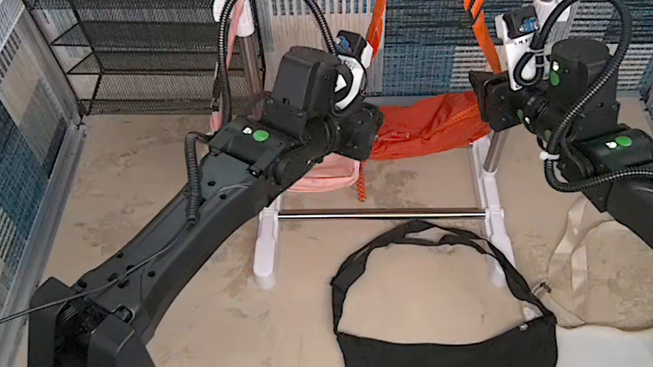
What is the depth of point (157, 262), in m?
0.493
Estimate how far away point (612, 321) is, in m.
0.924
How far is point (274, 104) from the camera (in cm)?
62.5
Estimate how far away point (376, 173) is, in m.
1.109
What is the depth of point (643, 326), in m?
0.914
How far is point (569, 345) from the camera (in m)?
0.877
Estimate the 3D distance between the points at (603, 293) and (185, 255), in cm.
71.4
